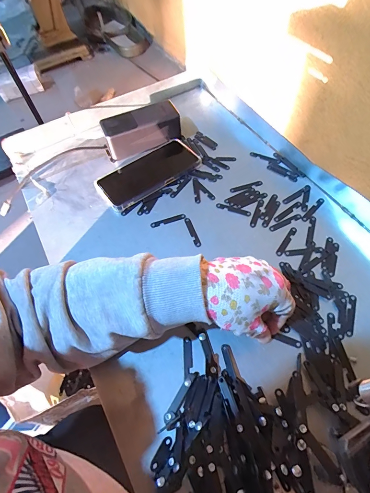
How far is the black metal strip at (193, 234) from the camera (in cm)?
42.3
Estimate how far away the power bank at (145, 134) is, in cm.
51.5
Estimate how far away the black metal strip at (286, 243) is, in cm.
40.2
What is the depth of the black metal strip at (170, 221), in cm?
43.5
